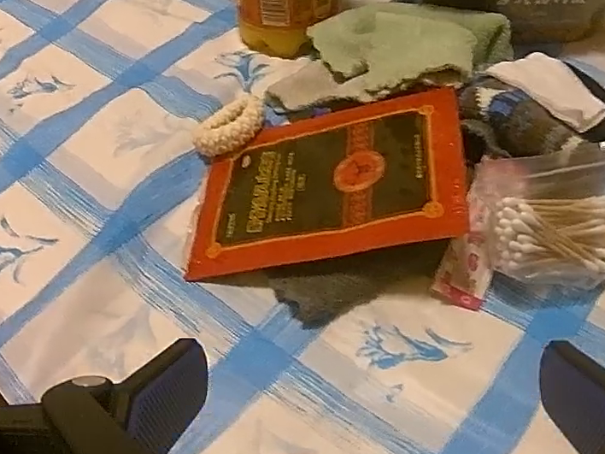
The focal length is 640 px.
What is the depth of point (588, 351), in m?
0.33
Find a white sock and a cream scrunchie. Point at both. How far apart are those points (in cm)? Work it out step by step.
White sock: at (549, 90), depth: about 40.5 cm
Cream scrunchie: at (231, 123), depth: about 40.0 cm
Gap in the image plane: about 20.8 cm
Depth gap = 40.5 - 40.0 = 0.5 cm
Straight-line distance = sqrt(gap in the image plane^2 + depth gap^2) = sqrt(20.8^2 + 0.5^2) = 20.8 cm
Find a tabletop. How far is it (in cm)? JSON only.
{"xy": [6, 132], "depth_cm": 41.5}
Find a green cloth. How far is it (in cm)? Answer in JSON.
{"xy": [408, 40], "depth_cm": 39.7}
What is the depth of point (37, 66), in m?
0.47
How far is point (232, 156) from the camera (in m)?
0.41
